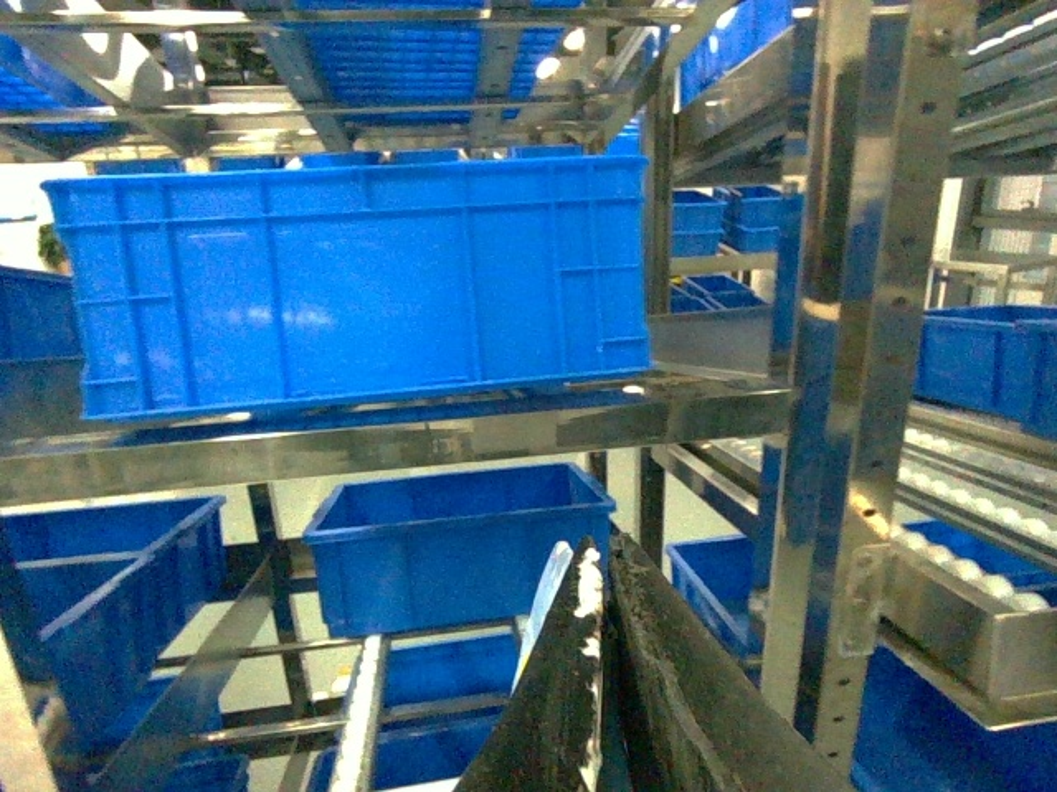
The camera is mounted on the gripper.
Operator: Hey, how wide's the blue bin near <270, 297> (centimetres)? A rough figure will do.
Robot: About 16 centimetres
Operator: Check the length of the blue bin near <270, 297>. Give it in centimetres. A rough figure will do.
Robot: About 39 centimetres
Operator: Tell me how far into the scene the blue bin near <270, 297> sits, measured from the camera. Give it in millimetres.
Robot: About 461 millimetres
